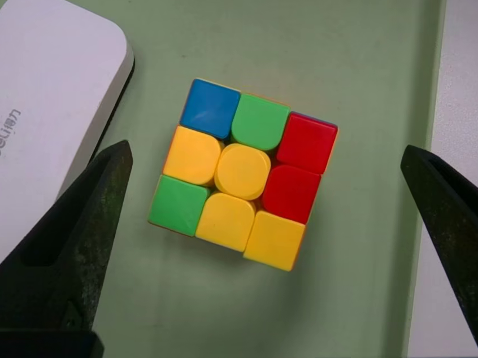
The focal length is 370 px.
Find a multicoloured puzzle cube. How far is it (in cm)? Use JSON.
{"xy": [243, 173], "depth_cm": 12.9}
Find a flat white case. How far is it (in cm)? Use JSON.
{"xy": [16, 129], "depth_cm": 15.6}
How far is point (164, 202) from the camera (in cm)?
13.0
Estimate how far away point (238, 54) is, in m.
0.19
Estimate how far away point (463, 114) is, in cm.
18.5
